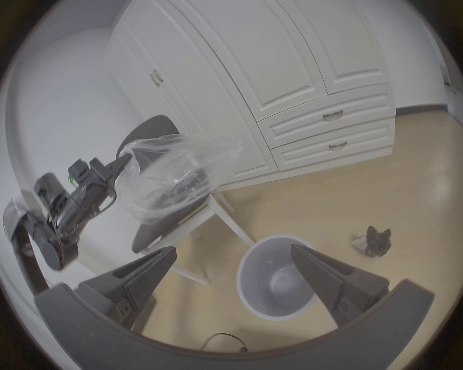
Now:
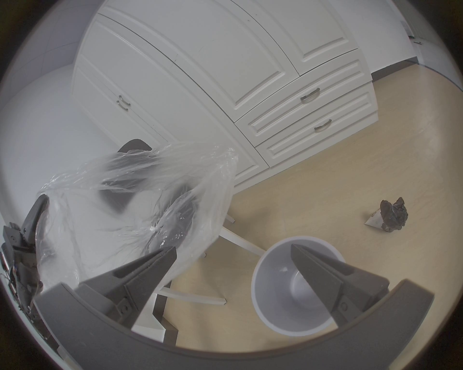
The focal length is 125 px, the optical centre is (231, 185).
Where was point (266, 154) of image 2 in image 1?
[279, 158]
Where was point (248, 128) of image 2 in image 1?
[268, 130]
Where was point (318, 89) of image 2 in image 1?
[342, 111]
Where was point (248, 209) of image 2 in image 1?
[249, 205]
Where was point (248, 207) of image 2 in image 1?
[250, 202]
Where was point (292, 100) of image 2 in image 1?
[315, 115]
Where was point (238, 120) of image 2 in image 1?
[261, 121]
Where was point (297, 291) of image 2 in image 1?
[276, 287]
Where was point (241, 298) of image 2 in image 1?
[224, 282]
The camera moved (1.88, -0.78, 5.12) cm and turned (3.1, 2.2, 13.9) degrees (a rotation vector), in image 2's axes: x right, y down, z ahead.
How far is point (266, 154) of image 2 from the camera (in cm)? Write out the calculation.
In image 1: (279, 158)
Lens distortion: small
Corrected for the turn = (279, 158) rotated by (-3.1, -2.2, -13.9) degrees = (266, 155)
Parallax in y = 155 - 154 = 1 px, too small to triangulate
Depth by eye ≈ 73.2 cm
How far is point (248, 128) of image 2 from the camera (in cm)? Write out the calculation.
In image 1: (268, 130)
Lens distortion: small
Corrected for the turn = (268, 130) rotated by (-3.1, -2.2, -13.9) degrees = (249, 132)
Parallax in y = 132 - 128 = 4 px, too small to triangulate
Depth by eye ≈ 62.8 cm
